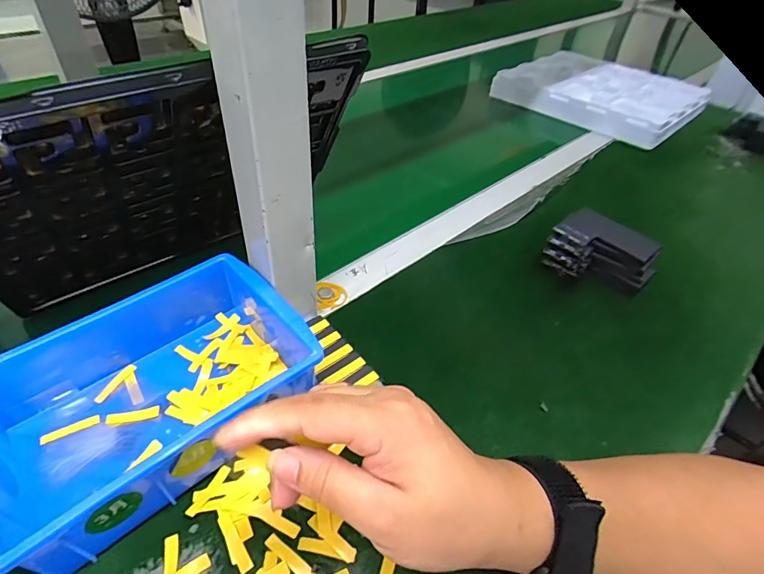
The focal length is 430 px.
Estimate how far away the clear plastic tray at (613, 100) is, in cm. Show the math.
Endpoints: (499, 71), (686, 124)
Physical size ≈ 36.0 cm
Size in pixels = √((686 − 499)² + (124 − 71)²) = 194 px
Distance from the camera = focal length × physical size ÷ size in pixels = 430 × 36.0 ÷ 194 = 79.8 cm
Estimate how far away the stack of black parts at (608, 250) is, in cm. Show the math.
Endpoints: (551, 229), (652, 276)
Physical size ≈ 11.1 cm
Size in pixels = √((652 − 551)² + (276 − 229)²) = 111 px
Distance from the camera = focal length × physical size ÷ size in pixels = 430 × 11.1 ÷ 111 = 43.0 cm
